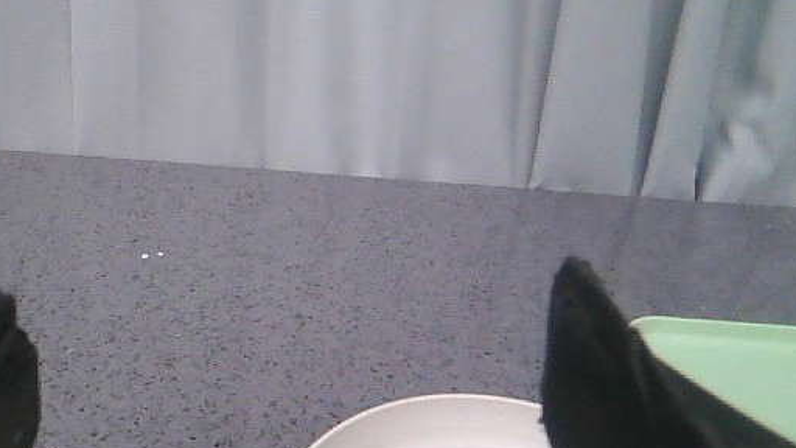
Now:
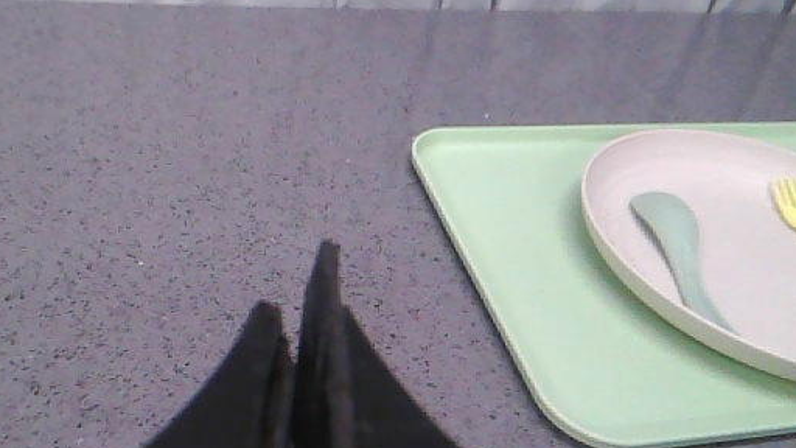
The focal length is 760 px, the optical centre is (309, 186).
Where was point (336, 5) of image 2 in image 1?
[529, 186]
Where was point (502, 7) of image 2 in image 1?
[708, 198]
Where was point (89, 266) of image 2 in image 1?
[293, 421]
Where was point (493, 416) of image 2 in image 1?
out of view
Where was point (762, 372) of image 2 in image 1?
out of view
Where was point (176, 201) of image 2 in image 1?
[377, 364]
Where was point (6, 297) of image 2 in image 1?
[216, 444]
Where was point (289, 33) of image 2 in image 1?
[483, 210]
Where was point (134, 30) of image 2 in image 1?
[334, 198]
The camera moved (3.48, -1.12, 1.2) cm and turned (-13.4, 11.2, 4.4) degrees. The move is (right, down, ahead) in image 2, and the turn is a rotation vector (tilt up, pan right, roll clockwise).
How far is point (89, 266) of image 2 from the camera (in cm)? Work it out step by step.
In image 1: (293, 421)
Lens distortion: small
Corrected for the turn = (293, 421) rotated by (13.4, -11.2, -4.4) degrees = (156, 245)
Parallax in x = 156 − 89 = 67 px
Pixels from centre = 156 − 309 = -153 px
Depth = (focal length × move right − pixels from centre × move ahead) / parallax = (760 × 3.48 − (-153) × 1.2) / 67 = (2644.8 − (-183.6)) / 67 = 2828.4 / 67 = 42.2 cm
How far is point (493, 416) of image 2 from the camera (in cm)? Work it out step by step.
In image 1: out of view, so can't triangulate
Depth ≈ 36.6 cm
